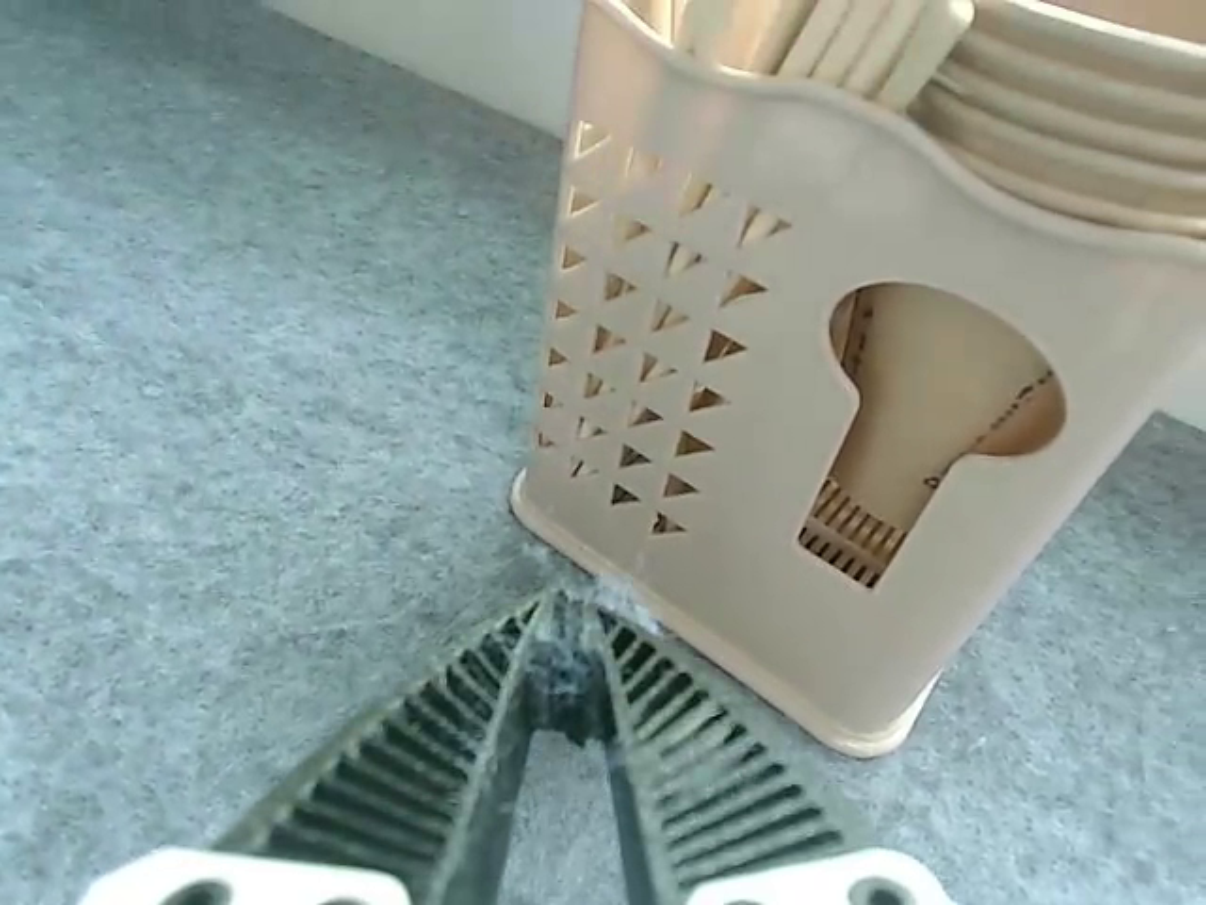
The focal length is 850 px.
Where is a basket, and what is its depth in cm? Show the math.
Position in the image: (754, 378)
Edges: (548, 296), (1065, 516)
Size in pixels = √((1065 − 548)² + (516 − 296)²) = 562 px
True size ≈ 13.4 cm
Depth = focal length × true size / size in pixels = 850 × 13.4 / 562 = 20.3 cm
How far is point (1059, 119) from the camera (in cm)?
13.4
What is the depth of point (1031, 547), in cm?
18.5
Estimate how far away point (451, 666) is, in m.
0.108
